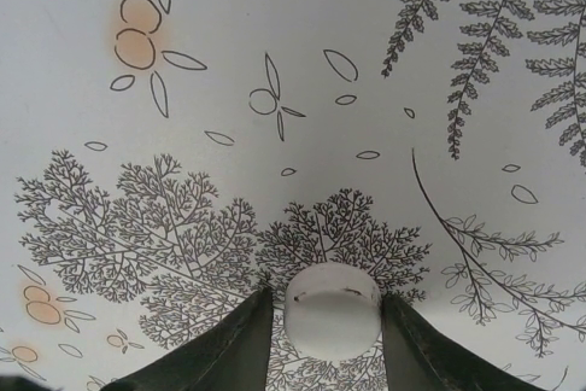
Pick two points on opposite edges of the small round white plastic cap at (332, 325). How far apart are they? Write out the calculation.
Actual span ≈ 3.0 cm
Endpoints: (332, 263), (332, 360)
Span in the image = 360 - 263 = 97 px
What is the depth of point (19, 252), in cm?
14.3
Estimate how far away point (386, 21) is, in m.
0.105
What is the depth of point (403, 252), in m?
0.139
